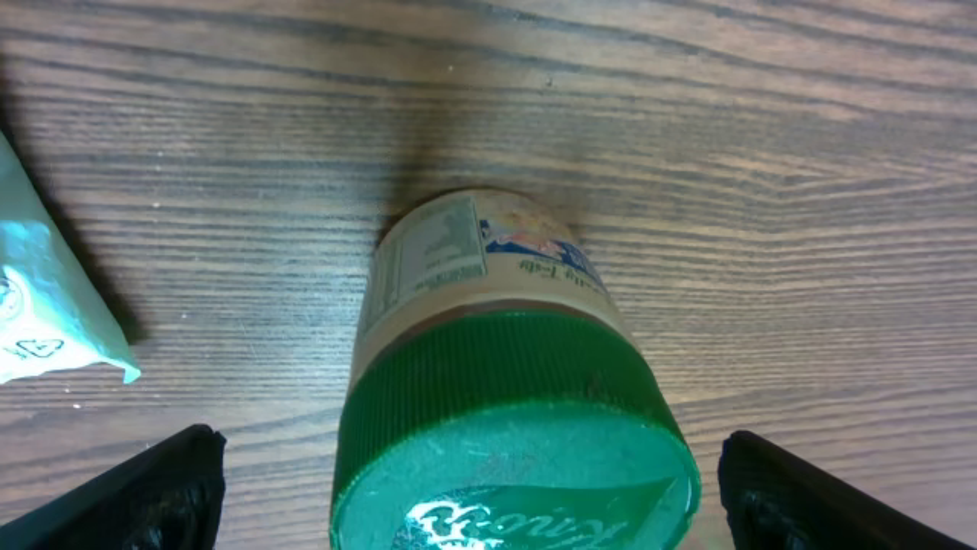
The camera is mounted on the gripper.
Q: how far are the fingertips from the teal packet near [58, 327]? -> Estimated at 0.117 metres.
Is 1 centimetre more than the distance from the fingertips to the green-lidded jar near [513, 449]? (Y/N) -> N
